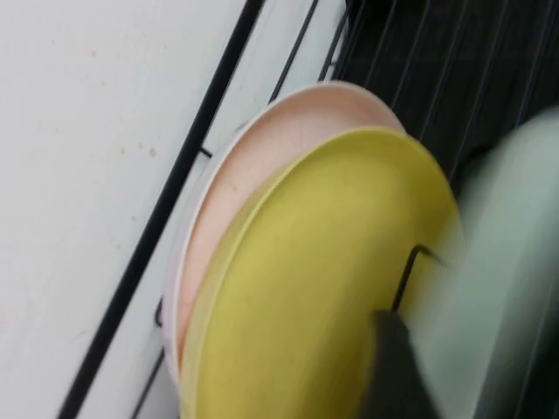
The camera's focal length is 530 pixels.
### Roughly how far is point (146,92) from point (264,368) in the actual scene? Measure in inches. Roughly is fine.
About 8 inches.

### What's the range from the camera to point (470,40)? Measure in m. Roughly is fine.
About 0.42 metres.

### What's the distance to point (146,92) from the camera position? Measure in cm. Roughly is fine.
About 34 centimetres.

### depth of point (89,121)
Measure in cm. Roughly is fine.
About 31 centimetres.

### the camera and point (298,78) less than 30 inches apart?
Yes.

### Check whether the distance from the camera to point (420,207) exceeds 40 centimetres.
No.

